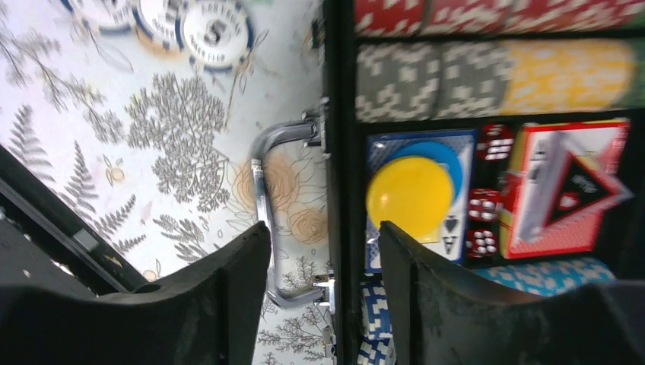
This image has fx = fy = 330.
remaining fingertip advance to the silver handle at (294, 131) = 3.0 inches
fingertip-to-yellow disc at (411, 192) lateral offset = 1.9 inches right
tool tip to the round blue disc at (430, 150) = 3.1 inches
the silver handle at (294, 131) left-right relation to gripper = Left
